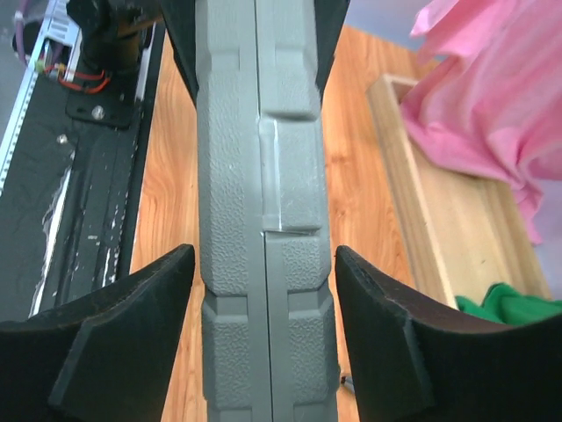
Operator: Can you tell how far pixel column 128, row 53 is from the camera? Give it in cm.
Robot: Around 40.3 cm.
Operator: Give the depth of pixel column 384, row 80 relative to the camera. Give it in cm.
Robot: About 58.4 cm from the camera.
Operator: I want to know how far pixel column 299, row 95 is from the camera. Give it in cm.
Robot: 12.5 cm.
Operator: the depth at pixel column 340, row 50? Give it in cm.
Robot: Around 64.7 cm.
